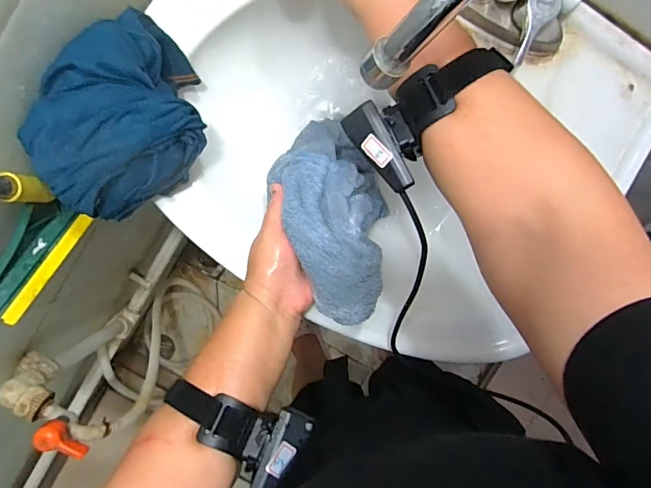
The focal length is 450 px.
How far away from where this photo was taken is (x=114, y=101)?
1.110 ft

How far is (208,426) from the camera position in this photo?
320mm

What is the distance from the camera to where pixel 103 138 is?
1.132 ft

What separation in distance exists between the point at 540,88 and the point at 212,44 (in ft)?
1.048

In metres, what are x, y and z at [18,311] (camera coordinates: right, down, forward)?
(-0.274, 0.060, 0.400)

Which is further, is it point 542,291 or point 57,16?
point 57,16

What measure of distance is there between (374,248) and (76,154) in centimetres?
25.6

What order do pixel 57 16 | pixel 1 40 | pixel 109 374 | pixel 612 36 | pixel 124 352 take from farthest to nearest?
pixel 124 352
pixel 109 374
pixel 612 36
pixel 57 16
pixel 1 40

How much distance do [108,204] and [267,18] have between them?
236 millimetres

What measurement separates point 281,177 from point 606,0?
1.069ft

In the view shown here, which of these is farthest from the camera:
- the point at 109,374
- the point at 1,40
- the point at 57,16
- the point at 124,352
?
the point at 124,352

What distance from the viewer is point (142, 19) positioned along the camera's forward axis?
381 mm

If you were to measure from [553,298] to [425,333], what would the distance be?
0.235 m

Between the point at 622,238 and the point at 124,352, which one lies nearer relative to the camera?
the point at 622,238

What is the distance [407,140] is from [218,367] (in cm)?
21.8

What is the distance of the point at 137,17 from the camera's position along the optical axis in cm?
37.7

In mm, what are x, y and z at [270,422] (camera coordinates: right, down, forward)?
(-42, 138, 346)

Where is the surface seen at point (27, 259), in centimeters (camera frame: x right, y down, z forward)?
(-27.2, 1.4, 41.1)

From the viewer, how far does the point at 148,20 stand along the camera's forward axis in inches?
15.24

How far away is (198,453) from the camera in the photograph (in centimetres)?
30.9

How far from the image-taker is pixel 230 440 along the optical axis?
0.321 metres

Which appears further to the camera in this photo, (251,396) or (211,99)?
(211,99)

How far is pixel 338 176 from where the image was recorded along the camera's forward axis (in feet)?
1.377
